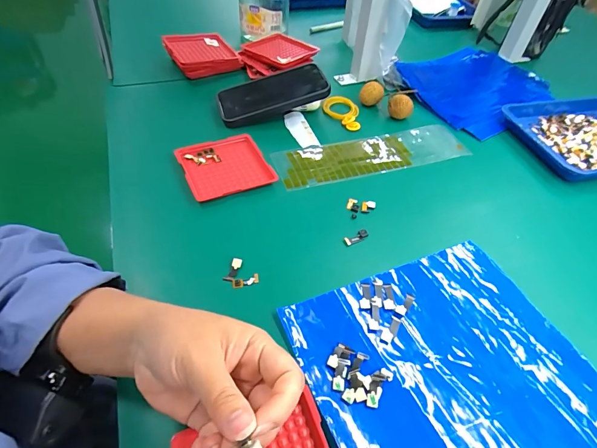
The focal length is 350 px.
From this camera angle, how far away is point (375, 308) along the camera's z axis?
1.049 ft

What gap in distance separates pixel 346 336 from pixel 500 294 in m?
0.163

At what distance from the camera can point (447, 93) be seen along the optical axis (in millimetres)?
578

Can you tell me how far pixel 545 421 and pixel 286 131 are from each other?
0.418m

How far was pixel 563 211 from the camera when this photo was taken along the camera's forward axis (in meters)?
0.446

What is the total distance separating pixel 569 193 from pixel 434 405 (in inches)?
14.09

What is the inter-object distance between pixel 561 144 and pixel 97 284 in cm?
60.3

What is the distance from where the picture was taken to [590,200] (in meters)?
0.445

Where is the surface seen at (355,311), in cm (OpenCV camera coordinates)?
(5.2, 8.0, 31.8)

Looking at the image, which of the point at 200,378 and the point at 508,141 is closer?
the point at 200,378

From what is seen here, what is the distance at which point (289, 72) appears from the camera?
528mm

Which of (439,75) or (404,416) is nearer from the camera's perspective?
(404,416)

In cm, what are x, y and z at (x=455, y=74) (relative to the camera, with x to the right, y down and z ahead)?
(28.4, -27.1, 62.9)

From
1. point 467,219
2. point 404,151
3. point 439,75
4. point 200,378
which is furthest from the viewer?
point 439,75

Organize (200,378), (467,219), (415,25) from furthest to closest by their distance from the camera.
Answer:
(415,25)
(467,219)
(200,378)

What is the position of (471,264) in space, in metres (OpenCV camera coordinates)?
(0.179, 0.042, 0.360)

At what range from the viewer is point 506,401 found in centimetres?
27.4

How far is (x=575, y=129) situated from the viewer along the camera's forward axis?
0.524 m

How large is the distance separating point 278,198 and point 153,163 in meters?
0.155

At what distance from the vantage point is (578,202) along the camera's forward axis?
1.467ft

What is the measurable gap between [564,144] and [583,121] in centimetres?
8.6

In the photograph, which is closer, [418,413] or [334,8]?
[418,413]

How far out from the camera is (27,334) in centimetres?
22.4
